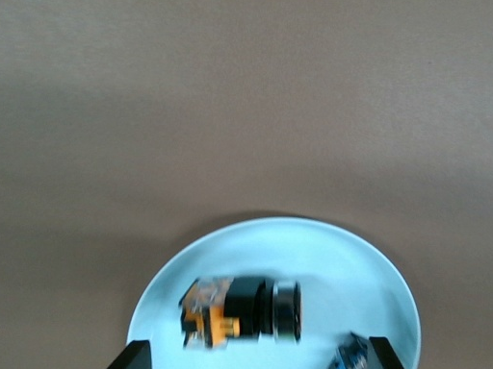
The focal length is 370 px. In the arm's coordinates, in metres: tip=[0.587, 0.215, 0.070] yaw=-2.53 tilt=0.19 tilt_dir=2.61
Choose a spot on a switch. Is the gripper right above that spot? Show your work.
Switch: at (244, 313)
Where the gripper would land: (259, 295)
Offset right in the picture ≈ -0.009 m
Offset up in the picture ≈ -0.006 m
Picture right, in the arm's axes = (cos(yaw), sin(yaw)) = (cos(-2.53), sin(-2.53)) = (-0.819, -0.574)
Picture up, in the arm's axes = (-sin(yaw), cos(yaw)) = (0.574, -0.819)
Move = offset right * picture right + offset up * picture up = -0.009 * (-0.819, -0.574) + (-0.006) * (0.574, -0.819) = (0.004, 0.010) m
New position = tip + move = (0.587, 0.215) + (0.004, 0.010) = (0.591, 0.225) m
Length of the move = sqrt(0.004^2 + 0.010^2) = 0.011 m
Lined up (within 0.02 m)? 0.011 < 0.02, so yes
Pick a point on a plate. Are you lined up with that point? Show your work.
Plate: at (262, 250)
Where the gripper would land: (259, 295)
Offset right in the picture ≈ 0.003 m
Offset up in the picture ≈ 0.016 m
Picture right, in the arm's axes = (cos(yaw), sin(yaw)) = (cos(-2.53), sin(-2.53)) = (-0.819, -0.574)
Picture up, in the arm's axes = (-sin(yaw), cos(yaw)) = (0.574, -0.819)
Move = offset right * picture right + offset up * picture up = 0.003 * (-0.819, -0.574) + 0.016 * (0.574, -0.819) = (0.007, -0.015) m
New position = tip + move = (0.587, 0.215) + (0.007, -0.015) = (0.594, 0.200) m
Length of the move = sqrt(0.007^2 + (-0.015)^2) = 0.017 m
Lined up (within 0.02 m)? 0.017 < 0.02, so yes
